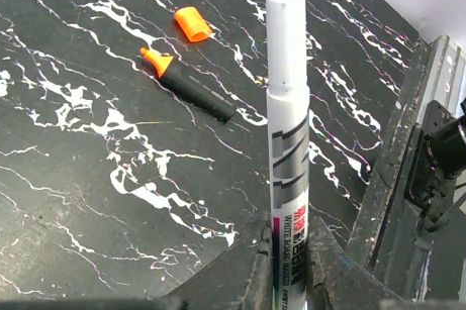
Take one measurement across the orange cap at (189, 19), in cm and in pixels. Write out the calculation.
Real size: about 3.7 cm
Edges: (182, 8), (203, 40)
Apparent size = sqrt((203 - 182)^2 + (40 - 8)^2) = 38 px
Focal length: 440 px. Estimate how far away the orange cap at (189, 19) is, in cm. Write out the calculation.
Depth = focal length * real size / apparent size = 440 * 3.7 / 38 = 42.8 cm
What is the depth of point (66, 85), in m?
0.344
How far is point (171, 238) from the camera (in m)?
0.338
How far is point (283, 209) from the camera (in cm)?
11.2
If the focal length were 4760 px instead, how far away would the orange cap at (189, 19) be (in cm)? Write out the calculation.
Depth = focal length * real size / apparent size = 4760 * 3.7 / 38 = 463.5 cm
